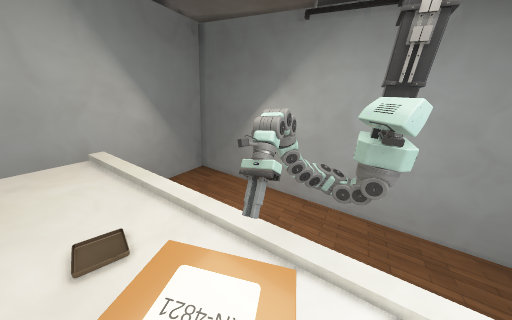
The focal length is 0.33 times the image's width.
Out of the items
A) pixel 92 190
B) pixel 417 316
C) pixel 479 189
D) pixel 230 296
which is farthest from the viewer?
pixel 479 189

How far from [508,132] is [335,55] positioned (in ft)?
5.639

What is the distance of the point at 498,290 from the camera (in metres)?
1.605

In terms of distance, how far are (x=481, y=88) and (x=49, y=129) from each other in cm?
405.3

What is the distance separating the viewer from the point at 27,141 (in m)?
1.673

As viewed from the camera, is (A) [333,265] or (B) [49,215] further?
(B) [49,215]

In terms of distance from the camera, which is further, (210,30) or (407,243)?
(210,30)

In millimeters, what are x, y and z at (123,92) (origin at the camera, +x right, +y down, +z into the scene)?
(-1625, -828, 2238)

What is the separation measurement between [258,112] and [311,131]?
2.818 ft

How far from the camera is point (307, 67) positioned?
2.306 metres

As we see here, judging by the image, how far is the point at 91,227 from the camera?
76.5cm

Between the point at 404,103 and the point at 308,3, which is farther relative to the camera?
the point at 308,3

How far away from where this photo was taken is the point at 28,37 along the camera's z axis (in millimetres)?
1546

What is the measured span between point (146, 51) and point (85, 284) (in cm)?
268.5

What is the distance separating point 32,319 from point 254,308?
612 mm

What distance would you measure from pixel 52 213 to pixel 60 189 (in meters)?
0.255

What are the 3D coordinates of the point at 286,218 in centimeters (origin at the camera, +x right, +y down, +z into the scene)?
(38.9, 74.6, 232.6)

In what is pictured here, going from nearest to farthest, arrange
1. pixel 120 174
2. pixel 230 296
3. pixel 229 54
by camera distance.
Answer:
1. pixel 230 296
2. pixel 120 174
3. pixel 229 54

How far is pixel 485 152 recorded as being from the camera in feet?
5.678

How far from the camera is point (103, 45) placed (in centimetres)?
197.5

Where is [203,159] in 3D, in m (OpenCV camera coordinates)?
(-1.064, -0.010, 3.698)

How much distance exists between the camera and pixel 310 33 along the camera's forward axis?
219.3cm

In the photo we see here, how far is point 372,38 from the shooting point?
1.924m
